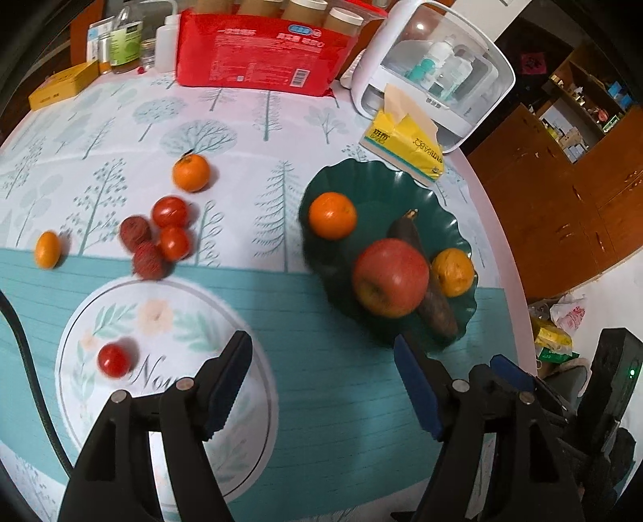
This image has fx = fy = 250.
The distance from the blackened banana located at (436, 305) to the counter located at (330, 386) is 13 cm.
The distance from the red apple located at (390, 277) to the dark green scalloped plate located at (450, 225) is 19 cm.
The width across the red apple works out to 6 cm.
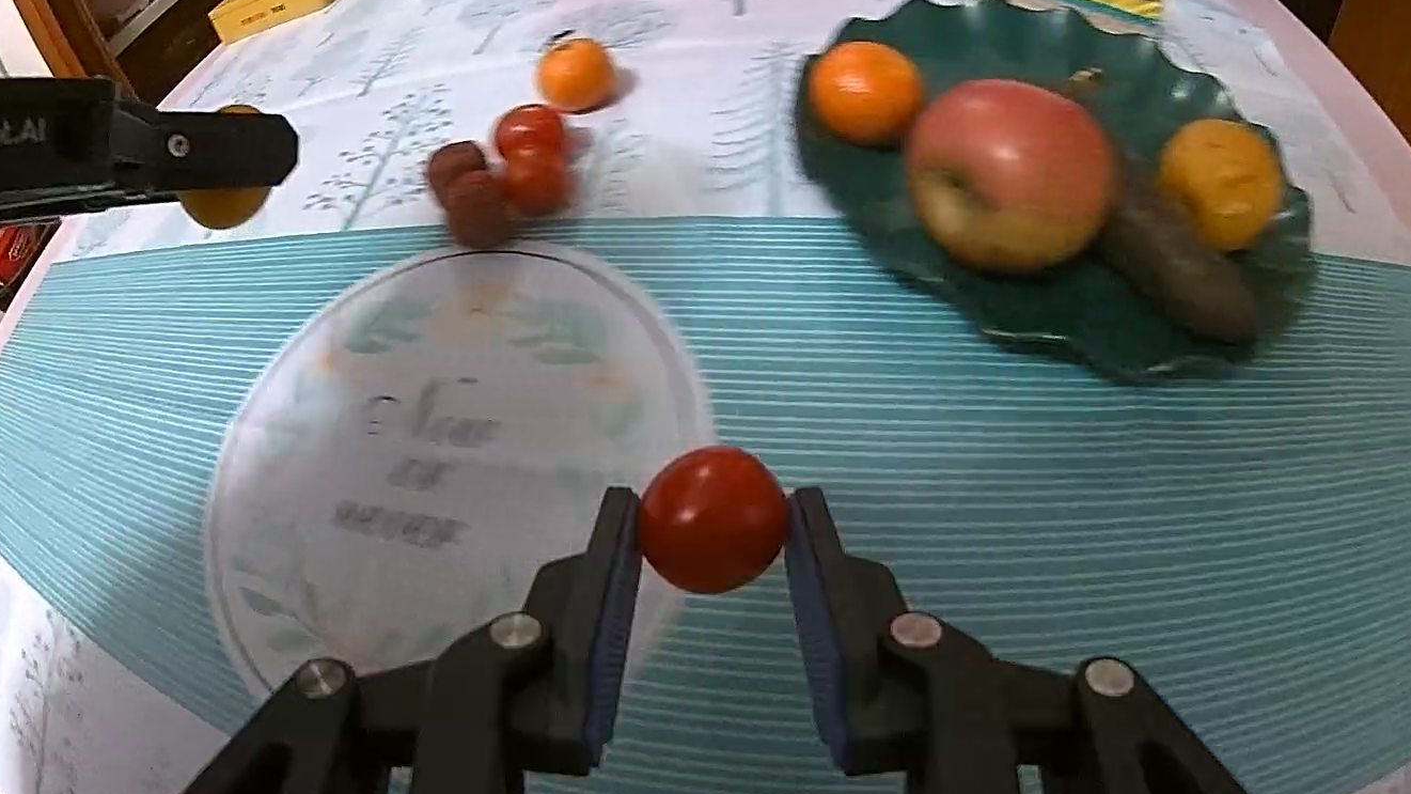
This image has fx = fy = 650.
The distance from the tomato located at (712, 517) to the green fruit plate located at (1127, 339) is 15 cm.
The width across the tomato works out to 3 cm.
